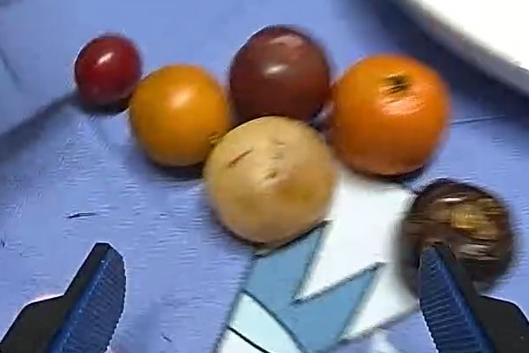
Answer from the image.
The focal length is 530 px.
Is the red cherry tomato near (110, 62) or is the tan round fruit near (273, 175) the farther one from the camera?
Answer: The red cherry tomato
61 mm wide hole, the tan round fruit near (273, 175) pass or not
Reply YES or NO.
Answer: YES
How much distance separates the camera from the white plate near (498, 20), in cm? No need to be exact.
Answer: 25 cm
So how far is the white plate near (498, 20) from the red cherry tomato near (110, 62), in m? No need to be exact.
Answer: 0.19 m
